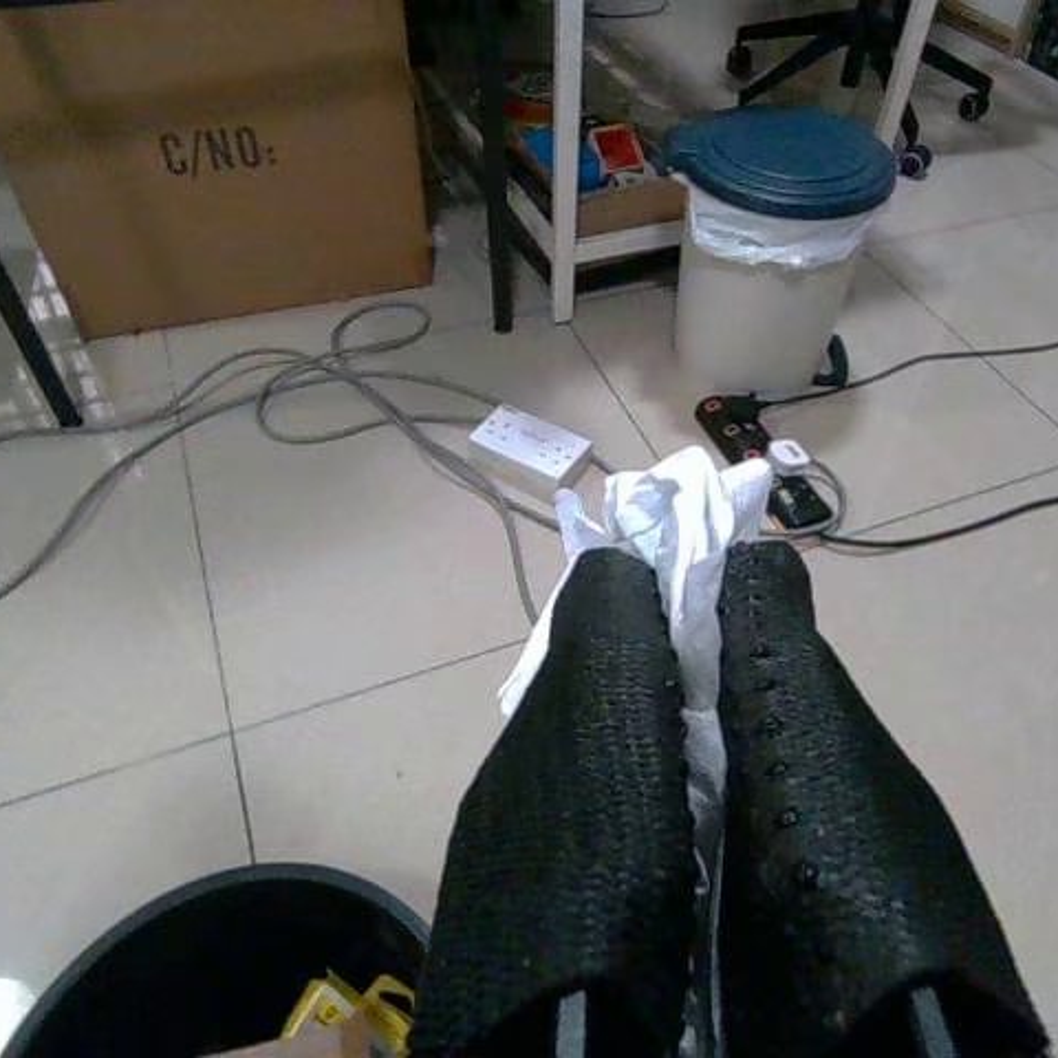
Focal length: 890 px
From end to end, how long is the power strip at pixel (x=532, y=452) (centimetres)?
14.1 cm
In this picture, how far from the camera is the power strip at pixel (x=532, y=452) (centimetres)?
108.8 cm
What does the power strip at pixel (x=532, y=452) measure across (centimetres)?
9.0 cm
What's the distance to the cardboard at pixel (x=208, y=155) from the camera position (centimetres)?
111.3 cm
